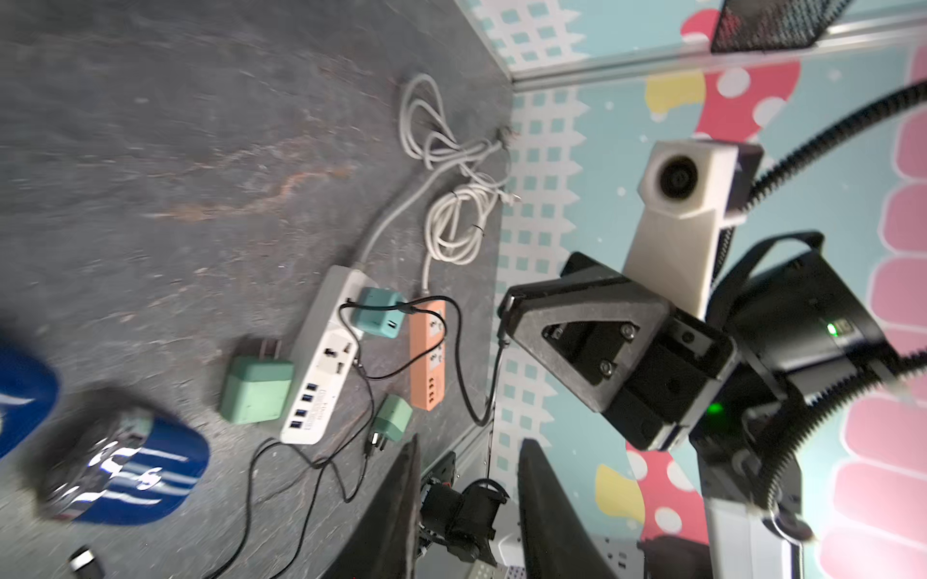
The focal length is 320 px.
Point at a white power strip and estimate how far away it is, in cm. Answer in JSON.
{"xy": [323, 354], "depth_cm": 30.4}
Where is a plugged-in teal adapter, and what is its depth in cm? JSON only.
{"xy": [378, 322], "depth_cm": 30.9}
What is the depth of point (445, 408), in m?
0.600
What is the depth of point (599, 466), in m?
0.711
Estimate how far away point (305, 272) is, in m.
0.311
